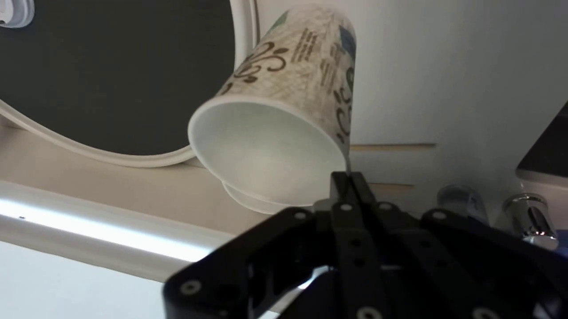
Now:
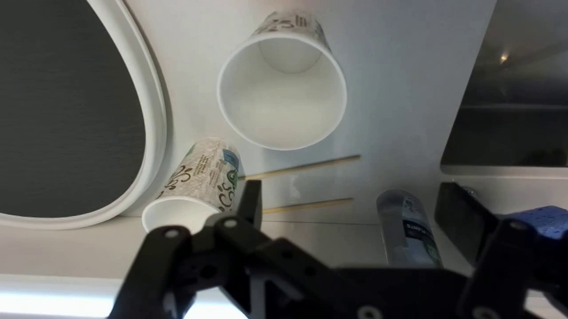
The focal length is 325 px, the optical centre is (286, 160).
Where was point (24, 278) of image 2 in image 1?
[95, 206]
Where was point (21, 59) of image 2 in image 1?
out of view
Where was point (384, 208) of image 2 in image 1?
[446, 201]
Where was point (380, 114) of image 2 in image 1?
[469, 107]
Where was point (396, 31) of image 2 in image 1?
[515, 22]
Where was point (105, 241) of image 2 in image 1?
[169, 186]
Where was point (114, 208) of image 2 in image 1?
[183, 156]
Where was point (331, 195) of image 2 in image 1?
[392, 179]
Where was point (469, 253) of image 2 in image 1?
on the gripper
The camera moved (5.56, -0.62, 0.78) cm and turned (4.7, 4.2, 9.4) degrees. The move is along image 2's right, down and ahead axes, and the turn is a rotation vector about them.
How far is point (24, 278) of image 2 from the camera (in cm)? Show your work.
Same point in image 1: (95, 206)
Lens distortion: small
Corrected for the turn = (95, 206) rotated by (-4.7, -4.2, -9.4) degrees = (71, 271)
Disparity in x = 71 - 24 = 47 px
Pixels from centre = 71 - 286 = -215 px
Depth = (focal length * move right - pixels from centre * move ahead) / disparity = (325 * 5.56 - (-215) * 0.78) / 47 = (1807 - (-167.7)) / 47 = 1974.7 / 47 = 42.0 cm
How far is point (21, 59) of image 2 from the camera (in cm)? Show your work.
Same point in image 1: out of view, so can't triangulate
Estimated depth ~ 31.3 cm
